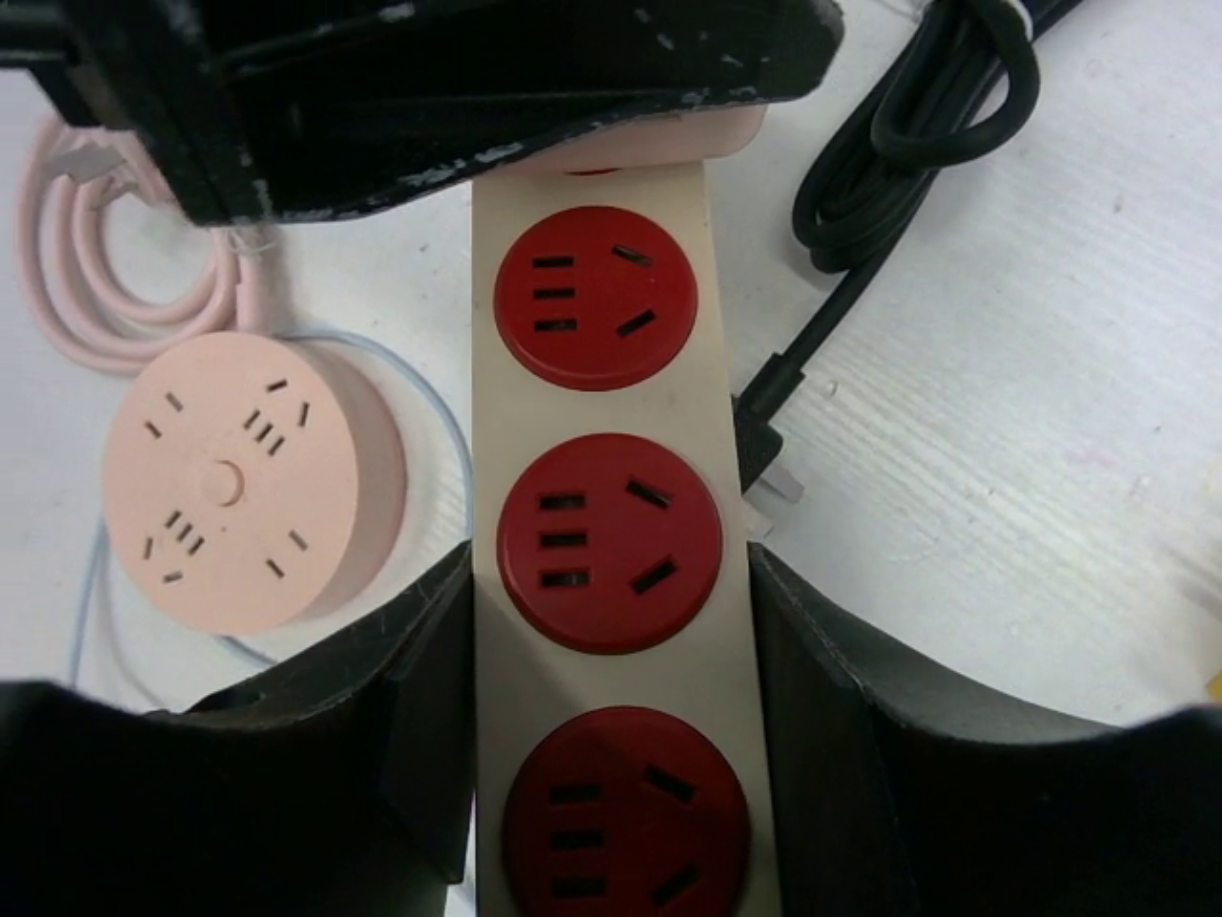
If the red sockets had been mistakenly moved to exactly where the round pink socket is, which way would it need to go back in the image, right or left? right
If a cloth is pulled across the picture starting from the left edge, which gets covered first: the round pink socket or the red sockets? the round pink socket
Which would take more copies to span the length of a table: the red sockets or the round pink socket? the red sockets
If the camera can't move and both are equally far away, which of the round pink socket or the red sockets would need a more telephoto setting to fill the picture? the red sockets
